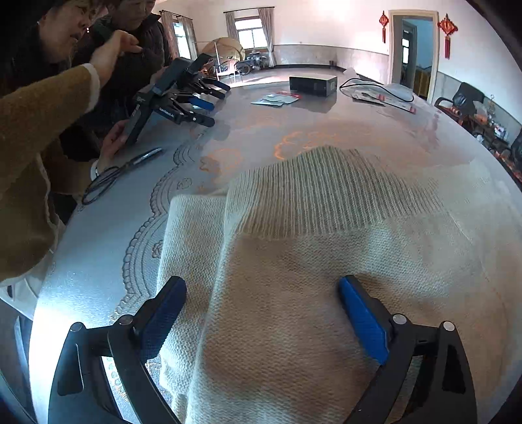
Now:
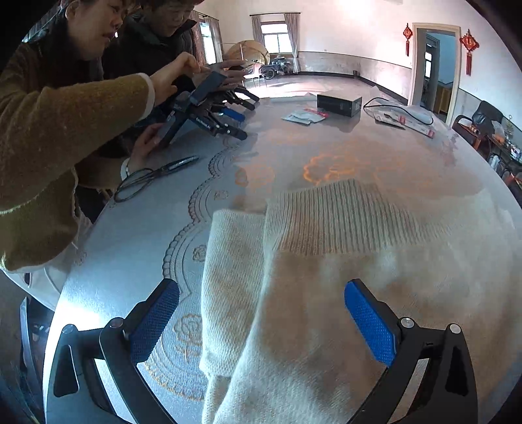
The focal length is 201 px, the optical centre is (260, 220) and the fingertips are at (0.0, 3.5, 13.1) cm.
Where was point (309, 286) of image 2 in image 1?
[278, 277]
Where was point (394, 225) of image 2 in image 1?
[384, 195]
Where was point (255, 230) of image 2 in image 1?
[216, 215]
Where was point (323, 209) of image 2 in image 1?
[295, 183]
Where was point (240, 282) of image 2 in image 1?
[199, 278]
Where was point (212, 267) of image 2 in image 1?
[167, 262]
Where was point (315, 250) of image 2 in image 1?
[285, 232]
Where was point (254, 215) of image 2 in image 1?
[215, 198]
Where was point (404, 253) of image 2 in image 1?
[400, 227]
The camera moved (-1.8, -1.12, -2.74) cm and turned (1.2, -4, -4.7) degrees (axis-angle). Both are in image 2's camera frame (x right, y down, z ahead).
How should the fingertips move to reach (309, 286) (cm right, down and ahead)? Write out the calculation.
In image 1: (278, 277)
Lens distortion: too large to triangulate
Depth ~ 14.2 cm
Right of the camera ~ 3.7 cm
Down from the camera ~ 4.9 cm
Offset = (right, down, depth) - fingertips = (3.7, 4.9, 14.2) - (0.0, 3.5, 13.1) = (3.7, 1.4, 1.1) cm
Would the fingertips close on that exact spot? maybe
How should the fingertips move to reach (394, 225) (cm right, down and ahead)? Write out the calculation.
In image 1: (384, 195)
Lens distortion: too large to triangulate
Depth ~ 16.6 cm
Right of the camera ~ 13.2 cm
Down from the camera ~ 0.4 cm
Offset = (right, down, depth) - fingertips = (13.2, 0.4, 16.6) - (0.0, 3.5, 13.1) = (13.2, -3.1, 3.5) cm
Would the fingertips close on that exact spot? no
